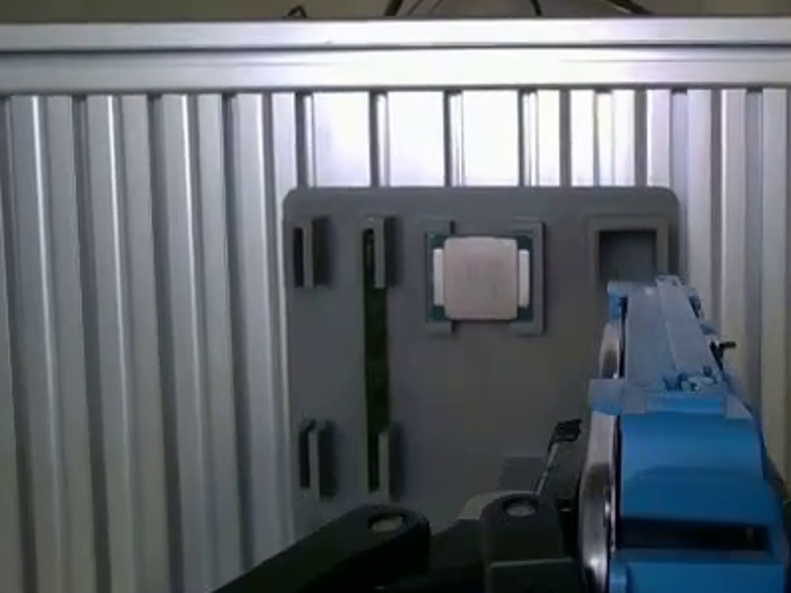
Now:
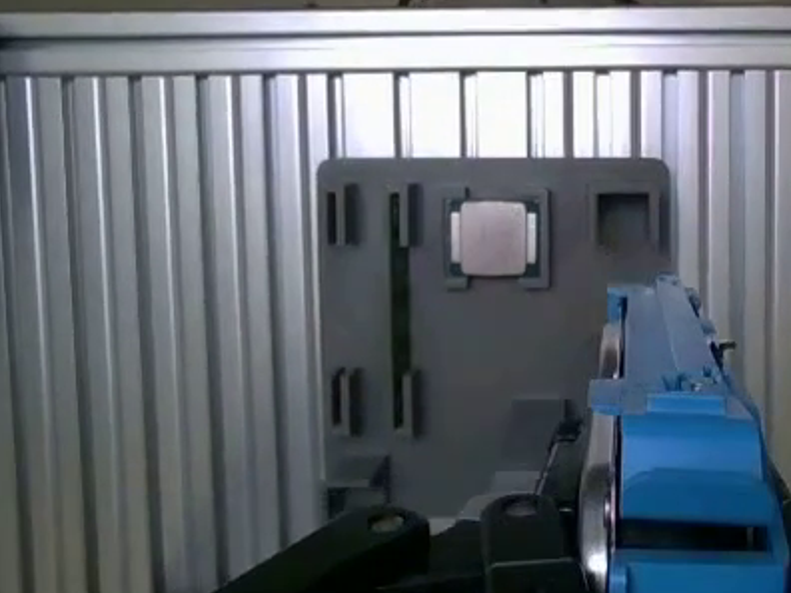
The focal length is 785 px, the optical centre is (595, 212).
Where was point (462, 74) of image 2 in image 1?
[446, 93]
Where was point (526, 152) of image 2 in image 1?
[518, 180]
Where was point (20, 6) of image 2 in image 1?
out of view
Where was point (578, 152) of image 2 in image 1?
[576, 180]
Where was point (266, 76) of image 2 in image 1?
[227, 96]
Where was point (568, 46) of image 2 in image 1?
[564, 62]
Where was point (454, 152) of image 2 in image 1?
[437, 181]
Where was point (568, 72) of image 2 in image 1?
[564, 91]
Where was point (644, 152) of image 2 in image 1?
[650, 180]
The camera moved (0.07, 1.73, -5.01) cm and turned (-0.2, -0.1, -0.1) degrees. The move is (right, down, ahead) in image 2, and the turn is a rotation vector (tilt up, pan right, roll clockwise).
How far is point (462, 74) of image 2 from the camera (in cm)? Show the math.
Same point in image 1: (446, 93)
Lens distortion: small
Corrected for the turn = (446, 93) rotated by (0.2, 0.1, 0.1) degrees = (448, 90)
Parallax in y = 90 - 74 = 16 px
Pixels from centre = 90 - 212 = -122 px
Depth = (focal length * move down - pixels from centre * move ahead) / parallax = (785 * 1.73 - (-122) * (-5.01)) / 16 = (1358.05 - 611.22) / 16 = 746.83 / 16 = 46.7 cm
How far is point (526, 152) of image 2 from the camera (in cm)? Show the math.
Same point in image 1: (518, 180)
Lens distortion: small
Corrected for the turn = (518, 180) rotated by (0.2, 0.1, 0.1) degrees = (519, 177)
Parallax in y = 177 - 152 = 25 px
Pixels from centre = 177 - 212 = -35 px
Depth = (focal length * move down - pixels from centre * move ahead) / parallax = (785 * 1.73 - (-35) * (-5.01)) / 25 = (1358.05 - 175.35) / 25 = 1182.7 / 25 = 47.3 cm
